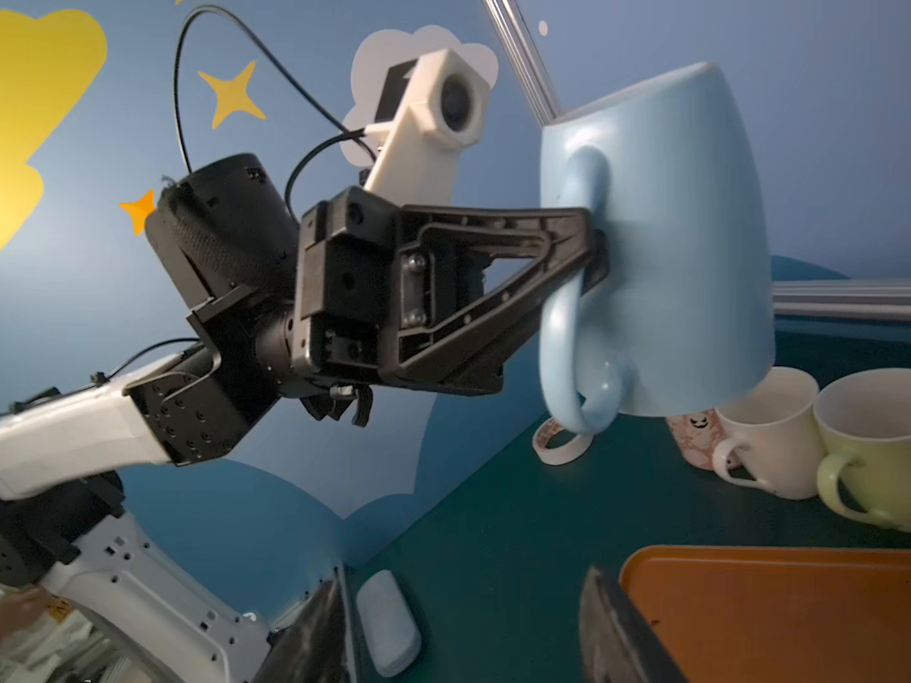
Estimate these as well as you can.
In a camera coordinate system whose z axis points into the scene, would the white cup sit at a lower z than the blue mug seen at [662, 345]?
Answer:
No.
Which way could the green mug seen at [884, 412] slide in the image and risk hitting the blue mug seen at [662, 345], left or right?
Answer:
Left.
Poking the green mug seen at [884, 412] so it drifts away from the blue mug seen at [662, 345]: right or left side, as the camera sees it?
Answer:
Left.
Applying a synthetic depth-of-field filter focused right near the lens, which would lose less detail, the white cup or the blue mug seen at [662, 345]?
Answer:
The blue mug.
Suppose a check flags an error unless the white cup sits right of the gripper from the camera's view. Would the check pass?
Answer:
Yes.
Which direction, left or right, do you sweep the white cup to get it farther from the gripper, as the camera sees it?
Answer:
Right.
